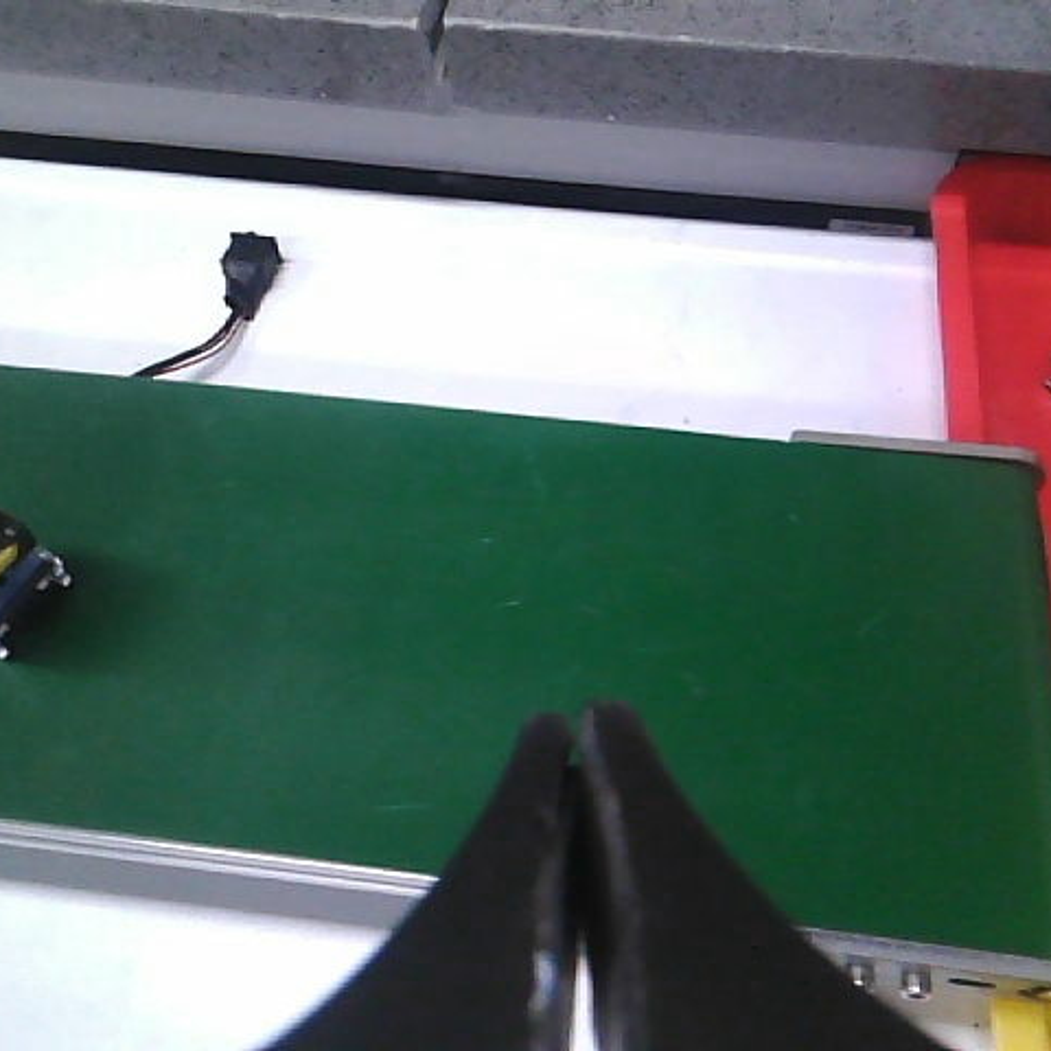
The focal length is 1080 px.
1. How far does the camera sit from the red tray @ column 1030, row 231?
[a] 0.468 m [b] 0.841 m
a
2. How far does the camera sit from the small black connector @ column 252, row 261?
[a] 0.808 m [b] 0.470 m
b
